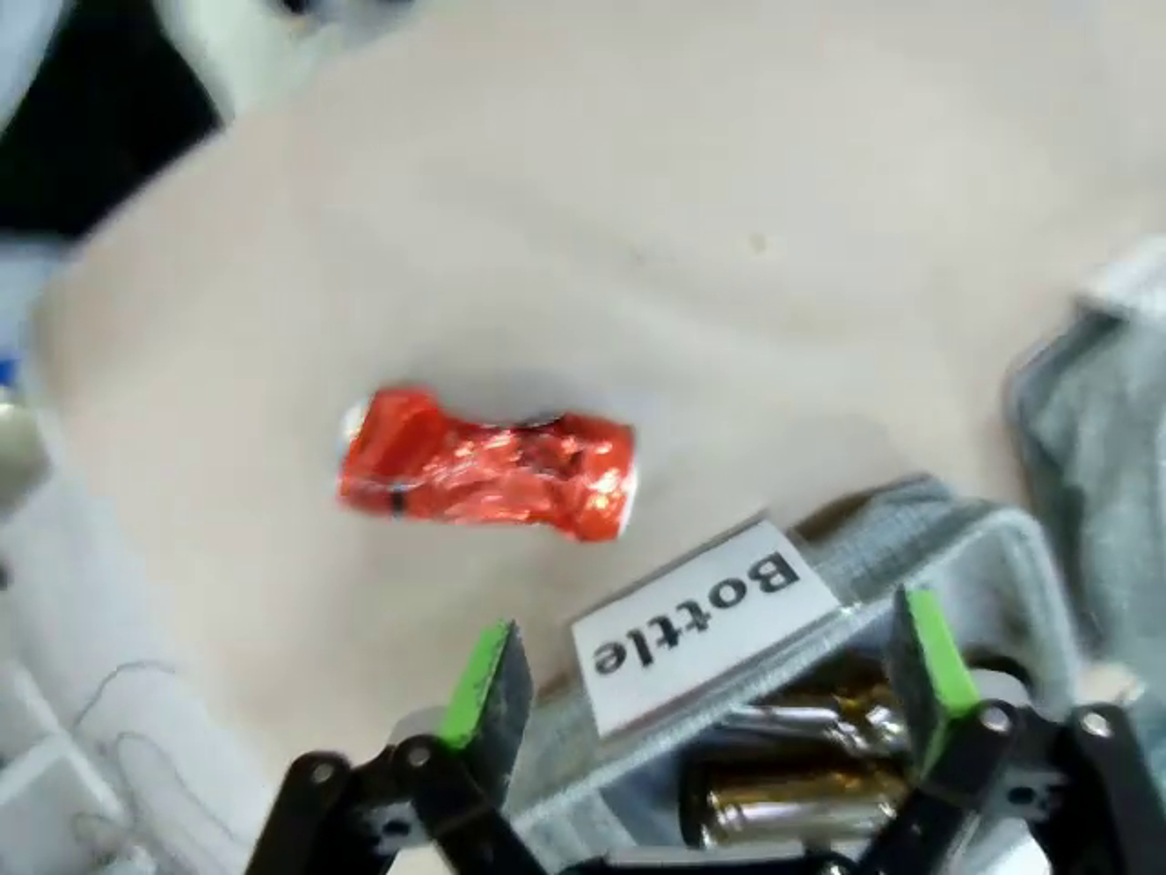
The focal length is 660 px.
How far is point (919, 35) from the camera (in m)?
0.30
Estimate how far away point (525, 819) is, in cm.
23.3
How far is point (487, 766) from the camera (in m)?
0.10
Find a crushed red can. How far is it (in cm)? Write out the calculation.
Location: (419, 463)
Endpoints: (347, 444), (635, 481)
Apparent size = sqrt((635 - 347)^2 + (481 - 444)^2) = 290 px
Real size ≈ 11.9 cm
Depth = focal length * real size / apparent size = 660 * 11.9 / 290 = 27.1 cm
